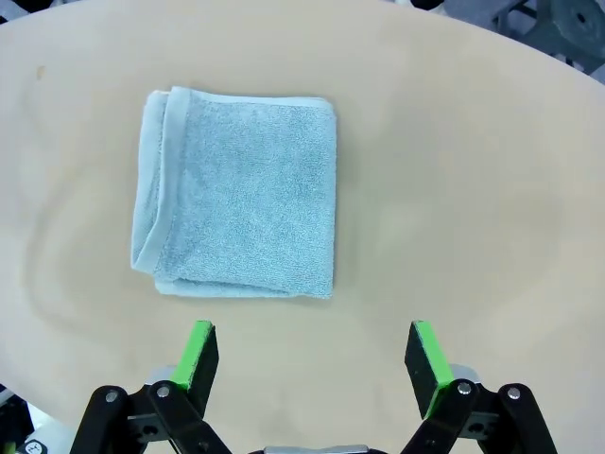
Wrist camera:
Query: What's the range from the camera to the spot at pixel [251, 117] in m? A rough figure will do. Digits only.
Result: 0.30
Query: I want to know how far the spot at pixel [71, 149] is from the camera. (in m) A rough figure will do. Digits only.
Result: 0.32
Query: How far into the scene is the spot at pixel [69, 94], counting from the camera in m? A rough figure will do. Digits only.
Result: 0.31
